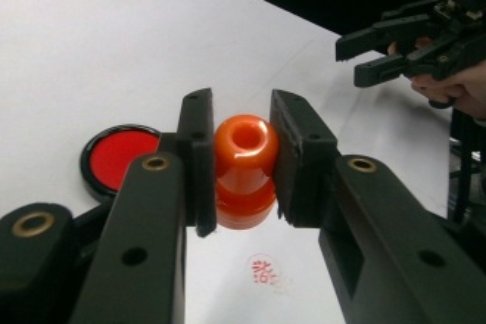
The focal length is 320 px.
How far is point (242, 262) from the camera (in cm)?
19.7
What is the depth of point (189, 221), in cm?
8.5
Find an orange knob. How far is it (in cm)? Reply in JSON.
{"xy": [246, 137], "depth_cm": 10.0}
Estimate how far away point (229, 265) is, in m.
0.193
